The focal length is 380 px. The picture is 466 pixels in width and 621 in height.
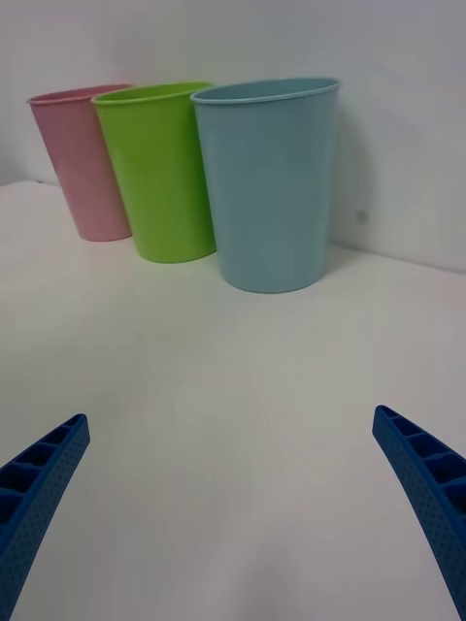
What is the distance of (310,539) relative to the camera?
0.811 ft

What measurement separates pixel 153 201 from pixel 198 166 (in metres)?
0.077

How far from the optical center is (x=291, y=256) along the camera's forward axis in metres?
0.458

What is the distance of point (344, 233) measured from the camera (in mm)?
558

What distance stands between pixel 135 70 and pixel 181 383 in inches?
21.53

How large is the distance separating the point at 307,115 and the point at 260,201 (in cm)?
9.5

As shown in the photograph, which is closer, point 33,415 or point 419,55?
point 33,415

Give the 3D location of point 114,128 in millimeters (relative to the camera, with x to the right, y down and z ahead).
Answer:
(-144, -231, 473)

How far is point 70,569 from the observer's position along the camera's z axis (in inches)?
9.69

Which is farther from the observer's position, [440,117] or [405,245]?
[405,245]

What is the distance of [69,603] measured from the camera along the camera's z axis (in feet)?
0.758

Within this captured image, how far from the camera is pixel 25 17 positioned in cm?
71.5

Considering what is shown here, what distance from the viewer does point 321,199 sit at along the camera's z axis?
438 mm

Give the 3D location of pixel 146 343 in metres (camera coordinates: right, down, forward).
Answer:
(-0.092, 0.033, 0.427)

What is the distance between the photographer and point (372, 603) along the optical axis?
21.7 centimetres

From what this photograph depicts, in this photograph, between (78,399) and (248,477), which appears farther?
(78,399)

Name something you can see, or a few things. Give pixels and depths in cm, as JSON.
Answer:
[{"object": "lime green bin", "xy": [161, 170], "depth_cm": 49.3}, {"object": "light blue bin", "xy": [271, 184], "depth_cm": 40.4}]

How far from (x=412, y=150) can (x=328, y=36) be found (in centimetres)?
16.4
